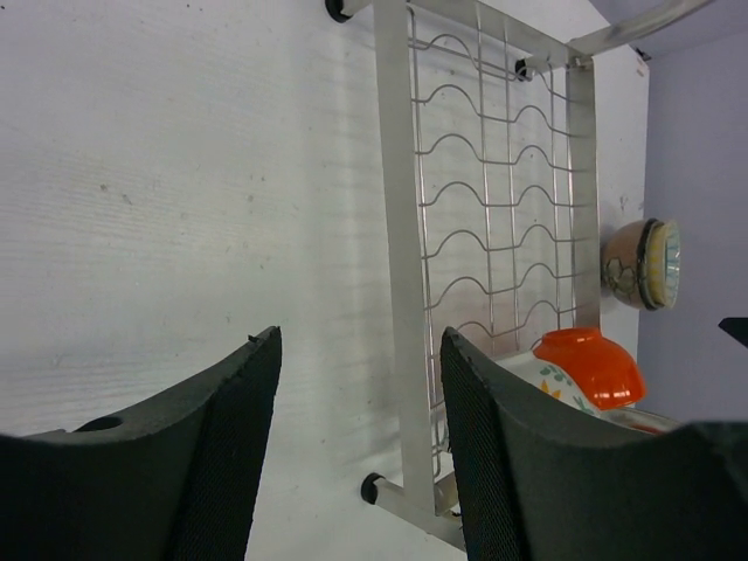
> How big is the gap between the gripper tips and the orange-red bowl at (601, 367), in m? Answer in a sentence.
The straight-line distance between the gripper tips and the orange-red bowl at (601, 367) is 0.310 m.
